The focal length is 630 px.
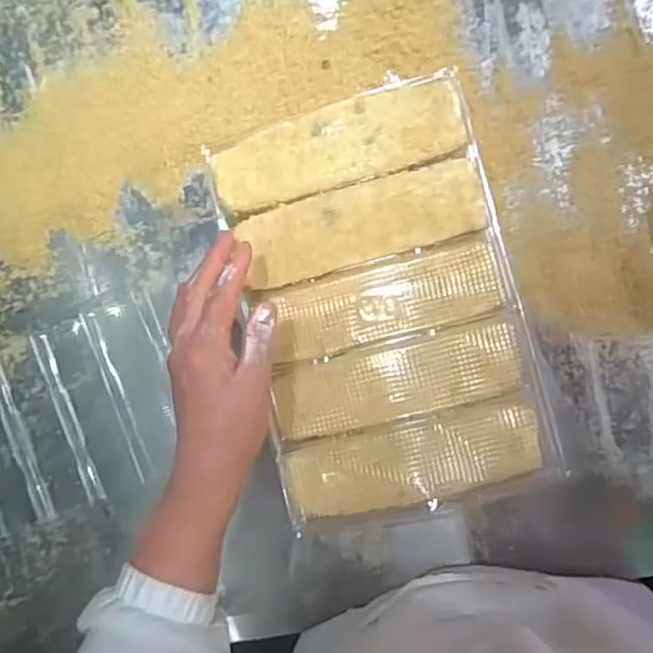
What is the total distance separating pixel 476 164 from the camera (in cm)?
45.7

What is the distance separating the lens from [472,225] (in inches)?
18.17

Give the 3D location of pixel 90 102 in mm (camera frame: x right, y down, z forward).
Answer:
(-246, -233, 655)

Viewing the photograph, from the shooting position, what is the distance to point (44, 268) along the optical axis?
0.668 metres

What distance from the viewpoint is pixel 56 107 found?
66.4 centimetres

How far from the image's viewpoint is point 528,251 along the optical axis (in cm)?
59.8

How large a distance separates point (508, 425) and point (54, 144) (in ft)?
1.736

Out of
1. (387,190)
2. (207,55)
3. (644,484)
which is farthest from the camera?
(207,55)

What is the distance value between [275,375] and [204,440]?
0.358 ft

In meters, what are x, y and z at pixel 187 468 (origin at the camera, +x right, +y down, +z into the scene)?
(-0.086, 0.089, 0.392)

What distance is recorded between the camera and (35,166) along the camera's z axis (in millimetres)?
661

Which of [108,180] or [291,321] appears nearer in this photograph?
[291,321]

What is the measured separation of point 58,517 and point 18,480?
0.059 m

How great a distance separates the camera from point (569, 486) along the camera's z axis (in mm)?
591

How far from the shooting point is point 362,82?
61.5cm

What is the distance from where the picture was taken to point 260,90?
0.628 meters

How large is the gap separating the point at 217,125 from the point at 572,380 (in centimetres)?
42.3

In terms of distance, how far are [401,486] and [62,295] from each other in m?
0.419

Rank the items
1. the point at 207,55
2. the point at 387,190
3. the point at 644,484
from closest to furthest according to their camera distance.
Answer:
the point at 387,190
the point at 644,484
the point at 207,55

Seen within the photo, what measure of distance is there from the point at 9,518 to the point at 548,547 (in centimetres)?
55.3

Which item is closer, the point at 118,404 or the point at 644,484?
the point at 644,484

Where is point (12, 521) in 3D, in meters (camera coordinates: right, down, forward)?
(-0.334, 0.208, 0.670)

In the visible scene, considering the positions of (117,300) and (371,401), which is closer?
(371,401)
